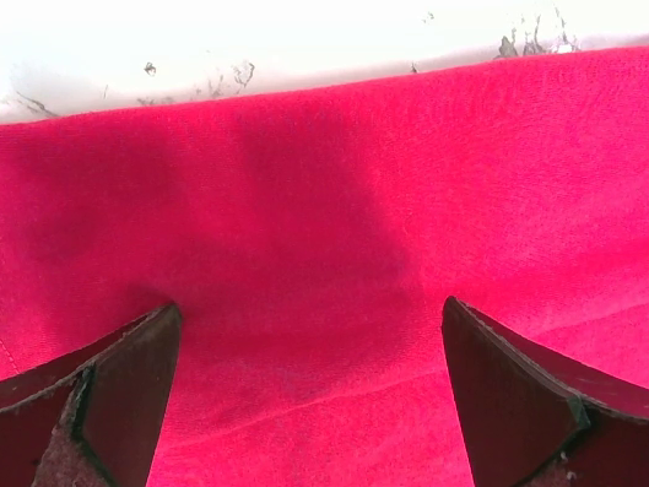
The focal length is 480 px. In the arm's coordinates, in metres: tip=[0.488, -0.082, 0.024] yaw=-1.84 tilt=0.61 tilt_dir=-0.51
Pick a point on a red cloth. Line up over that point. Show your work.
Red cloth: pixel (311, 223)
Going straight down, the gripper lands at: (305, 306)
Gap right in the picture ~ 0.001 m
Gap up in the picture ~ 0.028 m
Picture right, in the arm's axes = (cos(yaw), sin(yaw)) = (cos(-1.84), sin(-1.84)) = (-0.266, -0.964)
Picture up, in the arm's axes = (-sin(yaw), cos(yaw)) = (0.964, -0.266)
Move = gap right * picture right + gap up * picture up = 0.001 * (-0.266, -0.964) + 0.028 * (0.964, -0.266) = (0.027, -0.008) m
Target = tip + move = (0.488, -0.082) + (0.027, -0.008) = (0.515, -0.090) m
Distance to move = sqrt(0.027**2 + (-0.008)**2) = 0.028 m
Already lined up (within 0.02 m)? 0.028 >= 0.02, so no
